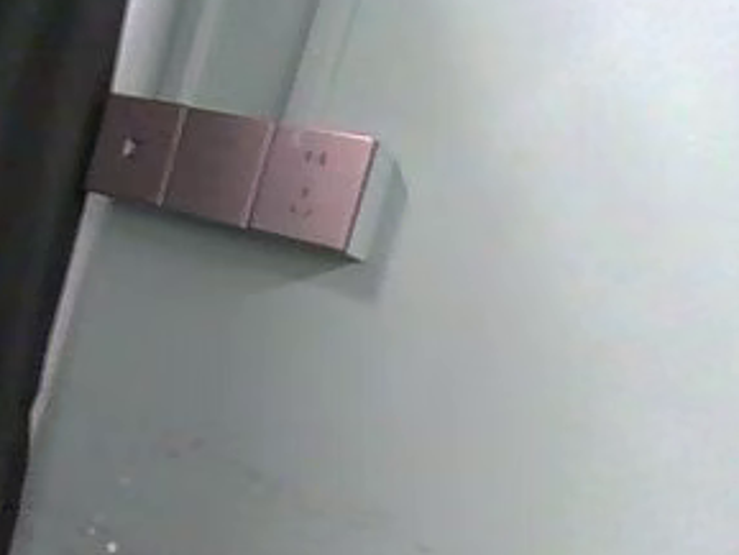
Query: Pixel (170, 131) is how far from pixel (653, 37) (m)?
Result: 0.37 m
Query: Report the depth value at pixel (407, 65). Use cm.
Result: 79 cm
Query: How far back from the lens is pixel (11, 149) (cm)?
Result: 84 cm
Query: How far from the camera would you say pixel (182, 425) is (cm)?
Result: 83 cm
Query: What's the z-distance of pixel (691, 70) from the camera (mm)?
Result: 705 mm
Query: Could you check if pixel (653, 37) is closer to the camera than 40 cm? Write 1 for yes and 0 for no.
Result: 0
